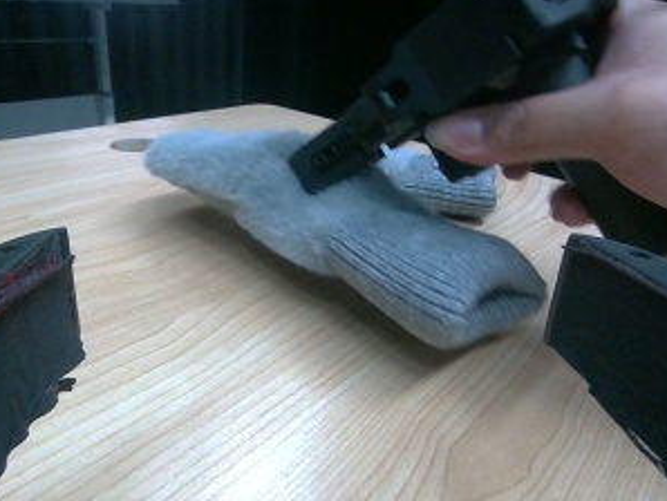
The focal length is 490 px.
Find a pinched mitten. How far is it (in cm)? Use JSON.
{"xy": [446, 278], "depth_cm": 18.0}
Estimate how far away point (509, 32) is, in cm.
15.1
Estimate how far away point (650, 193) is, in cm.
14.8
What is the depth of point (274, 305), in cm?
23.6
